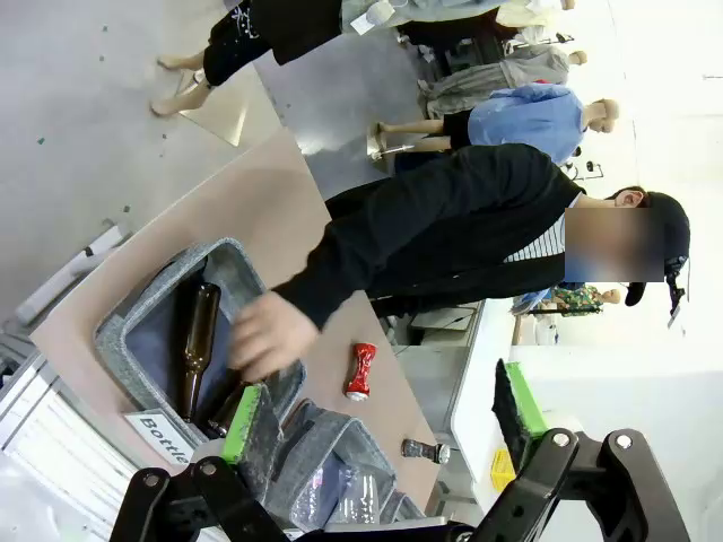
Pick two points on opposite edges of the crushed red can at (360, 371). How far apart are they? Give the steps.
Actual size ≈ 12.7 cm
Edges: (356, 400), (365, 343)
Size in the image = √((365 - 356)² + (400 - 343)²) = 58 px
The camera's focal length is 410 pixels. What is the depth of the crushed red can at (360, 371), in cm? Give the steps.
Depth = focal length · actual size / size in the image = 410 · 12.7 / 58 = 89.8 cm
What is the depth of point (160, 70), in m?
1.362
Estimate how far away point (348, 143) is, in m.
2.507
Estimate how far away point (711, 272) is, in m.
3.108
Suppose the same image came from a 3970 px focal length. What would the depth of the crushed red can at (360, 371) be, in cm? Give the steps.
Depth = focal length · actual size / size in the image = 3970 · 12.7 / 58 = 869.3 cm
